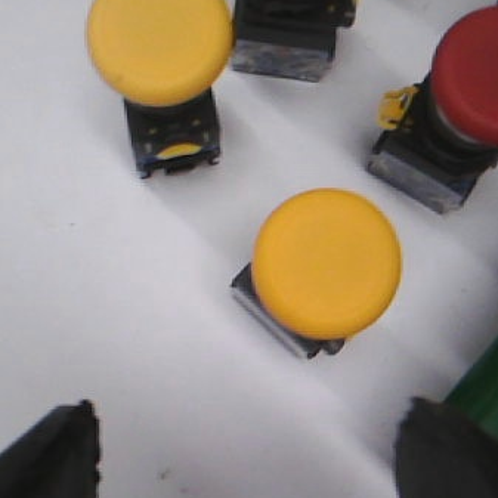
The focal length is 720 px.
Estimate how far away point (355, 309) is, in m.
0.181
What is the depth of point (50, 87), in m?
0.263
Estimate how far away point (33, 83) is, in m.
0.263
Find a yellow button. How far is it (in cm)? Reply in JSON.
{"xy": [157, 21], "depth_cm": 18.9}
